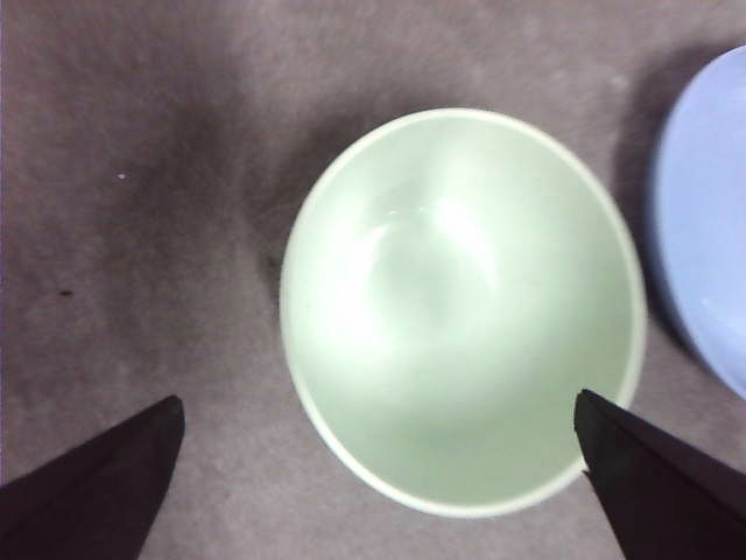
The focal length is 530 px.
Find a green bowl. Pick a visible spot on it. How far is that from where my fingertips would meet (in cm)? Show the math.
Where the fingertips would meet: pixel (386, 407), depth ~ 12.3 cm
Green bowl: pixel (462, 285), depth ~ 24.2 cm
Ahead = object depth - fingertip depth = 24.2 - 12.3 = 11.9 cm
Right of the fingertips ~ 3.6 cm
Down from the fingertips ~ -2.8 cm
Straight-line distance = sqrt(ahead**2 + right**2 + down**2) = sqrt(11.9**2 + 3.6**2 + (-2.8)**2) = 12.7 cm
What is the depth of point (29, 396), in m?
0.187
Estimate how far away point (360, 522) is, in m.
0.220
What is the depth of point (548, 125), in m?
0.264
